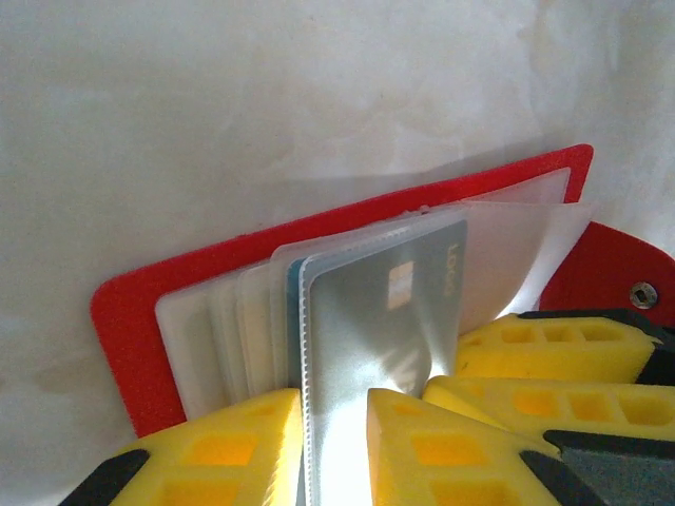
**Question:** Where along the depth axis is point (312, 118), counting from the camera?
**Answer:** Measured from the camera, point (312, 118) is 3.4 inches away.

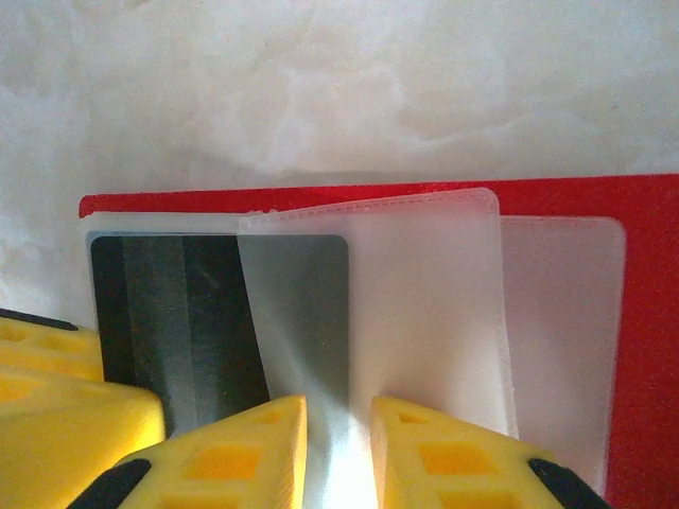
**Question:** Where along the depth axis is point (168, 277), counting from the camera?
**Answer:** Measured from the camera, point (168, 277) is 3.7 inches away.

